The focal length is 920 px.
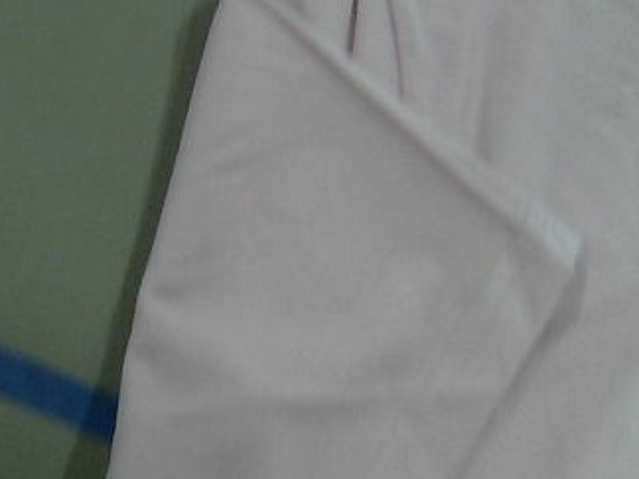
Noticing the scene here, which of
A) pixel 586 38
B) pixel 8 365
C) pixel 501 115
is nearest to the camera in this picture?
pixel 8 365

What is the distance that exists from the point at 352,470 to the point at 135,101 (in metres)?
0.111

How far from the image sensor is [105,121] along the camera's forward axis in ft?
0.782

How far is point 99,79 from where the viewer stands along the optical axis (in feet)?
0.794

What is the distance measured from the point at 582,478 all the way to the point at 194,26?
16.0cm

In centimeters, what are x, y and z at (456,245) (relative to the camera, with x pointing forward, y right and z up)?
(25.6, 3.7, -0.2)

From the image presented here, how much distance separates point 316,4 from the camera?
27.3cm

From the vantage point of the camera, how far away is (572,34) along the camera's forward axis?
0.302m

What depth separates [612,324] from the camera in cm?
26.6

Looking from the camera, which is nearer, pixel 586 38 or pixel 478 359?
pixel 478 359

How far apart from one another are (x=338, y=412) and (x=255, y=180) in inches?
2.54

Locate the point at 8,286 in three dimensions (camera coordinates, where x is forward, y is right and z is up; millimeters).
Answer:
(215, -75, -11)

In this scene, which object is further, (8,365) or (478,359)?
(478,359)

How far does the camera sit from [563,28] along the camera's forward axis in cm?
30.2

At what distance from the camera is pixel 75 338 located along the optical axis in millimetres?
216

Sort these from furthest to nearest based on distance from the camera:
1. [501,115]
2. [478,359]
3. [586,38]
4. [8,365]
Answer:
1. [586,38]
2. [501,115]
3. [478,359]
4. [8,365]

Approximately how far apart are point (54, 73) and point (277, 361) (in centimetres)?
9.6

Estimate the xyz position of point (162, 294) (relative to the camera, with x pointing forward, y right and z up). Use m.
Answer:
(0.224, -0.039, -0.014)

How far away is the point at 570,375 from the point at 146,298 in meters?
0.117

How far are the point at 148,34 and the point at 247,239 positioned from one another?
0.066 m

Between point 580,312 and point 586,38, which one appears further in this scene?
point 586,38

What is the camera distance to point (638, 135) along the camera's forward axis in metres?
0.296

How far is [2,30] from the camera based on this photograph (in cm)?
23.8
